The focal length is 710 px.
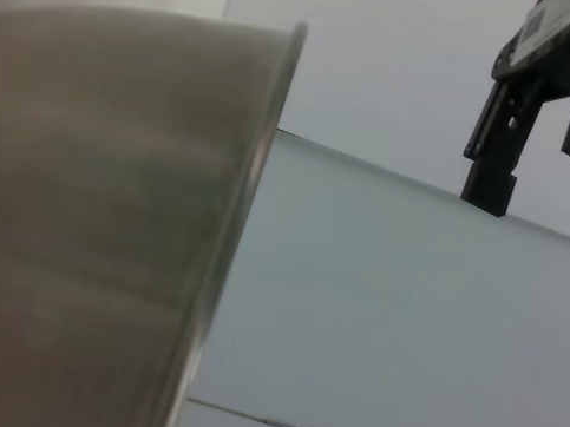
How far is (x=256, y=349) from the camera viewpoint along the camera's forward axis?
0.576 m

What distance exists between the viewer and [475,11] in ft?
2.297

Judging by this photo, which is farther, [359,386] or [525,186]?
[525,186]

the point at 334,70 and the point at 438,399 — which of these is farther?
the point at 334,70

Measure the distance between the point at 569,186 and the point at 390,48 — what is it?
257 mm

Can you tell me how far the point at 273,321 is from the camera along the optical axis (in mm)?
605

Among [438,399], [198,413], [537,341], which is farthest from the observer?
[537,341]

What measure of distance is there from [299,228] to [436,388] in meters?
0.208

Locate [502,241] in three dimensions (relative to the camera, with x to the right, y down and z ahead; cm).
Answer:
(24.3, 3.1, 79.0)

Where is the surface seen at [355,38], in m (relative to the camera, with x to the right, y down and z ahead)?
(0.074, -0.182, 0.743)

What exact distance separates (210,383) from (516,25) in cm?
45.0

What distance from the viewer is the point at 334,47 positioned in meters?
0.754

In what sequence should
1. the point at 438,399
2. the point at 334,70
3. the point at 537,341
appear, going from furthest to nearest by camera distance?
the point at 334,70, the point at 537,341, the point at 438,399

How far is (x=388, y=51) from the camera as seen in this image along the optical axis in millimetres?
743

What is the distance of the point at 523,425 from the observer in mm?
594

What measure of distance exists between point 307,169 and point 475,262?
0.682 feet

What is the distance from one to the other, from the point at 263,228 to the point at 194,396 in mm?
212

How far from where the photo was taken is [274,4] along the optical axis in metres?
0.741

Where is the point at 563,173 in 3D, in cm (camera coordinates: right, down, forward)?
(30.9, -4.4, 78.2)

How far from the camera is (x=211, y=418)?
51.7cm

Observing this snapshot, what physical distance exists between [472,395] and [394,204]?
9.83 inches

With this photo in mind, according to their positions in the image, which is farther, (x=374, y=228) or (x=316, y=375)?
(x=374, y=228)

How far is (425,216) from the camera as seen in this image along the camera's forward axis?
2.575 ft
